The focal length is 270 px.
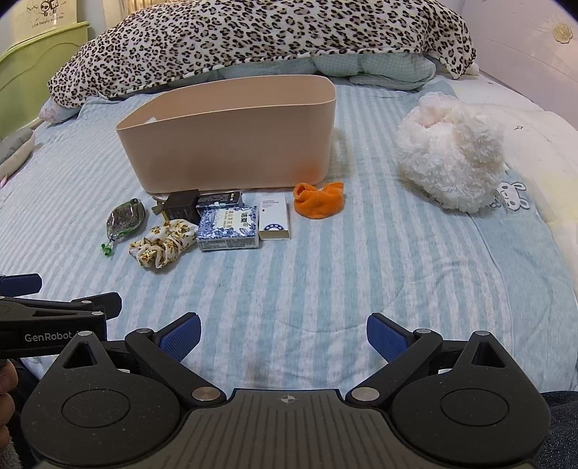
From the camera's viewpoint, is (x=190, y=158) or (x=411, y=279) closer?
(x=411, y=279)

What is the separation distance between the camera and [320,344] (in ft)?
0.72

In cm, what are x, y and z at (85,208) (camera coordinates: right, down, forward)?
(-32.9, -7.3, 34.5)

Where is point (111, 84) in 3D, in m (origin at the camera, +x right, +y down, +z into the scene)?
(-0.629, -0.602, 0.667)

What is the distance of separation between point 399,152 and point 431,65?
63.0cm

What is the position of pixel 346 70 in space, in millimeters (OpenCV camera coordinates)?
(185, -572, 693)

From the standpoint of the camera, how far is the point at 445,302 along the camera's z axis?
0.23 m

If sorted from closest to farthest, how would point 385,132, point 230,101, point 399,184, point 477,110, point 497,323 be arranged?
1. point 497,323
2. point 477,110
3. point 399,184
4. point 230,101
5. point 385,132

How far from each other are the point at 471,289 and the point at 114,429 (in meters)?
0.31

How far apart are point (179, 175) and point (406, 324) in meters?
0.32

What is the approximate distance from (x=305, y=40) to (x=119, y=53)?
0.64 m

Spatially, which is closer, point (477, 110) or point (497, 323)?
point (497, 323)

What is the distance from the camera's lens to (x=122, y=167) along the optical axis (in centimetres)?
41.4

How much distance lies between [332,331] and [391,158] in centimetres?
29.8

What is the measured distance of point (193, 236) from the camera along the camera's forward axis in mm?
283

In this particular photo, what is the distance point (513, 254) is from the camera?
10.40 inches

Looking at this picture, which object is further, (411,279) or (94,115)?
(94,115)

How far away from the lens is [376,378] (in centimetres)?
6.4

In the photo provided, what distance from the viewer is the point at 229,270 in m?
0.27

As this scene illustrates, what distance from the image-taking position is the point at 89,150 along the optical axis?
1.591ft

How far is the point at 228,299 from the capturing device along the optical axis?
0.24 m

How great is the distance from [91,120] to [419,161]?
0.95 m

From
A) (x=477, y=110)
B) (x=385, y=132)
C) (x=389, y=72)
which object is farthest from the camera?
(x=389, y=72)
